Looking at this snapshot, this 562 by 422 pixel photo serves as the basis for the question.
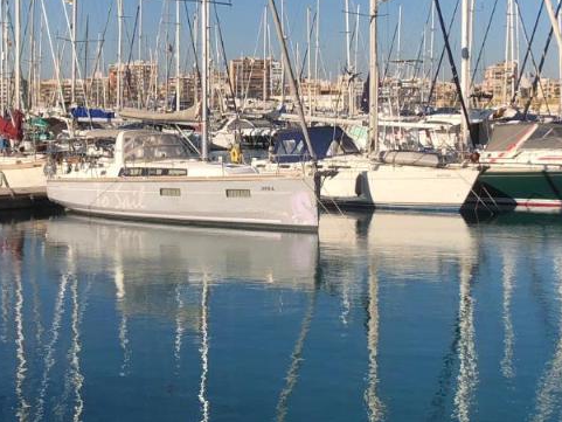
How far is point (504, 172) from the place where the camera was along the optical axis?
117 ft

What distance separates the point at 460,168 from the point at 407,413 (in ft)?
71.6

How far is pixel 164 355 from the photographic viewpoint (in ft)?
49.0

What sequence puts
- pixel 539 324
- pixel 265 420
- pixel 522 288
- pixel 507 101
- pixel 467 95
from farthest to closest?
1. pixel 507 101
2. pixel 467 95
3. pixel 522 288
4. pixel 539 324
5. pixel 265 420

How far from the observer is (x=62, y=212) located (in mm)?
34490

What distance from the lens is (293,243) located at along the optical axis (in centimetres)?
2680

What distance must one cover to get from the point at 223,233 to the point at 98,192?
15.4ft

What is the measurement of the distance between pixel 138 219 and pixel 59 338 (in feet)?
49.1

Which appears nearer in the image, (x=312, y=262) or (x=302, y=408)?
(x=302, y=408)

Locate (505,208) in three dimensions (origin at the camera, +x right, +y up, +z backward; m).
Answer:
(7.37, 0.09, -35.38)

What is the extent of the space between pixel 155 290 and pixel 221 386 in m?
7.34

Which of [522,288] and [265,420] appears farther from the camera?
[522,288]

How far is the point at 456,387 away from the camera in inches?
525

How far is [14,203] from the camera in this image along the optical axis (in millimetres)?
34056

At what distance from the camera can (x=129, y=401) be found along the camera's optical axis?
41.2 feet

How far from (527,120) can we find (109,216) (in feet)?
62.8

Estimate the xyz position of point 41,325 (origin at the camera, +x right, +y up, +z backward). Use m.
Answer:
(-3.83, -1.83, -17.00)

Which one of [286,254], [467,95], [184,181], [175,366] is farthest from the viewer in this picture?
[467,95]

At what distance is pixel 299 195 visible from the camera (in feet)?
93.1

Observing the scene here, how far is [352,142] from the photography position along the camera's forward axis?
4346 centimetres

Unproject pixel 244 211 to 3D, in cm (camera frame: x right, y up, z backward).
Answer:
(-99, 0, -2891)

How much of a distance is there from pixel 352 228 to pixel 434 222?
9.78ft

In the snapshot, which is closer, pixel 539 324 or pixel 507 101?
pixel 539 324
